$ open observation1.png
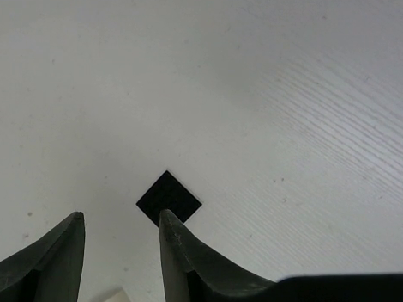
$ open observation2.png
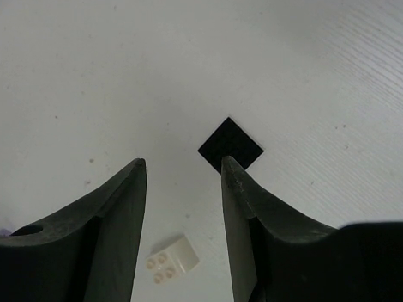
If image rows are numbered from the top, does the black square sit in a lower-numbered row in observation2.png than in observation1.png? yes
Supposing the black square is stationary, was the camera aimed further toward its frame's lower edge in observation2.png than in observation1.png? yes
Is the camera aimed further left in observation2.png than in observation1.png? yes
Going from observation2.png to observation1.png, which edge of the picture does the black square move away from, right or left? right
